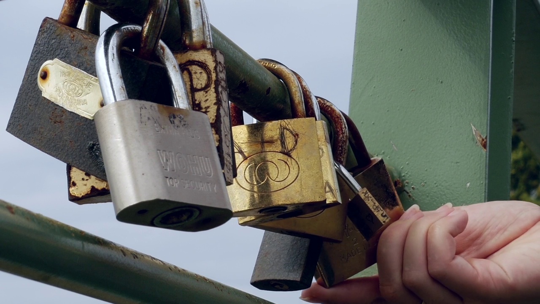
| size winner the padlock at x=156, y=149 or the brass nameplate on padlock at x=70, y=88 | padlock |
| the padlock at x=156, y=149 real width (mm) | 40 |
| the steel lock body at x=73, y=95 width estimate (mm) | 56 |
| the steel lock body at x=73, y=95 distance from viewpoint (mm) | 457 |
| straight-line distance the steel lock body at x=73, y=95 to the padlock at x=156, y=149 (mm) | 62 |
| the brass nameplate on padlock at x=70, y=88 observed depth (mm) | 457 |
